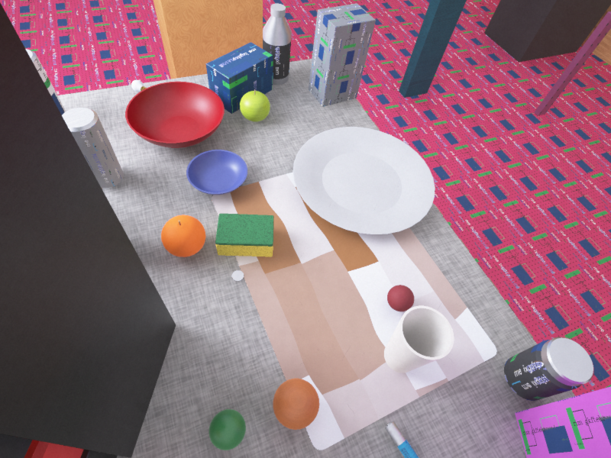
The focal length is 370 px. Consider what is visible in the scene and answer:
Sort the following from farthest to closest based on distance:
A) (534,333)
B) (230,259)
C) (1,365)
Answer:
(534,333)
(230,259)
(1,365)

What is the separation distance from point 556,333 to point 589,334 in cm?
13.5

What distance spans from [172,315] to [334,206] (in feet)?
1.049

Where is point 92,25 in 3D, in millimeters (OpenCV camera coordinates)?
(-1289, -1234, 2242)

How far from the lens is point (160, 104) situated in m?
0.753

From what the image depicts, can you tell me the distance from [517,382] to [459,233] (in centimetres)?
120.1

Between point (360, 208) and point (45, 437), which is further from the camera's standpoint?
point (360, 208)

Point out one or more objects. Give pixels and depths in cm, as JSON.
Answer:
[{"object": "jar", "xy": [548, 369], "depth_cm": 44.5}, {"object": "plate", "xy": [363, 180], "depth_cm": 70.5}, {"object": "bowl", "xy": [175, 114], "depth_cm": 76.0}, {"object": "ball", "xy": [227, 429], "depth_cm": 41.8}]

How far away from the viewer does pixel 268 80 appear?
2.665ft

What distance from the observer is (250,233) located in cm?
57.1

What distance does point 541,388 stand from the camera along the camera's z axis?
46.5 centimetres

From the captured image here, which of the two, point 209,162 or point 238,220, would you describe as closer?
point 238,220

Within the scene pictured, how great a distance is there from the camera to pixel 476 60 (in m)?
2.447

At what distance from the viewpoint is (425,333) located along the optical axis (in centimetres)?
49.0

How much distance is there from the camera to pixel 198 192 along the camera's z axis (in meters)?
0.657

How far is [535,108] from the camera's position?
2.203m

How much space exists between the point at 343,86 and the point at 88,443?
2.450ft

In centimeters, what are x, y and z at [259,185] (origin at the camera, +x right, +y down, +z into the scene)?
(-8.5, -7.9, 67.8)
